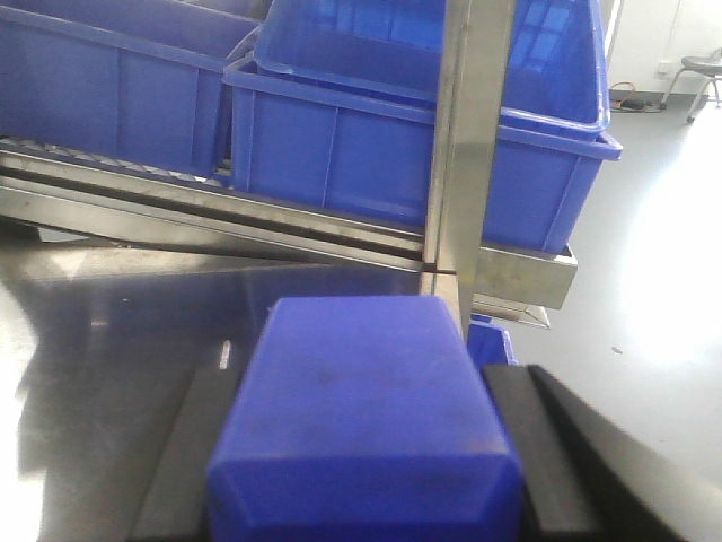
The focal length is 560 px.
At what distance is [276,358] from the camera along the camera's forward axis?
0.329ft

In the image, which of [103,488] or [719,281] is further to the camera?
[719,281]

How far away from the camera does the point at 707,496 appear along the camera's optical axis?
70 mm

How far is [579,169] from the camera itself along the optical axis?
66.6cm

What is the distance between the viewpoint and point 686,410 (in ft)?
4.88

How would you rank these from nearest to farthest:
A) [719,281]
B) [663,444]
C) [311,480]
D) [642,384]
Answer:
[311,480] < [663,444] < [642,384] < [719,281]

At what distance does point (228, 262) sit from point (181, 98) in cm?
23.2

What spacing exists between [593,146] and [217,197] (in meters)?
0.45

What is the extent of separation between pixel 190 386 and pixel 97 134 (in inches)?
29.28

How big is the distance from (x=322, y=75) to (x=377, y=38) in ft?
1.01

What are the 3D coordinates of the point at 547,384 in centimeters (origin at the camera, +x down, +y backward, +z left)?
(2.4, -10.3, -3.4)

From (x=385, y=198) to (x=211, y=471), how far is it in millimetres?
640

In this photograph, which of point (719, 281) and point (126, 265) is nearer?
point (126, 265)

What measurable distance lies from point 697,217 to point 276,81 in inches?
99.96

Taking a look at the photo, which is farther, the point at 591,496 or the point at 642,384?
the point at 642,384

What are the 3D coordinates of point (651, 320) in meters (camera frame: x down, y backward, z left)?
(0.225, -1.853, -0.961)

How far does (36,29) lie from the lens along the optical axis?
2.265 feet

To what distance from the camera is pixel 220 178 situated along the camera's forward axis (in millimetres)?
761

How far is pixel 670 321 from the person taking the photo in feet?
6.09

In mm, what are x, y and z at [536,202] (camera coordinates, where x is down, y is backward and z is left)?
(-61, -689, -217)

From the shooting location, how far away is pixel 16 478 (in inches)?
15.16

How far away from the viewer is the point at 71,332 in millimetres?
535

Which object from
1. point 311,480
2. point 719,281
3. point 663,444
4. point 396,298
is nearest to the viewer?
point 311,480
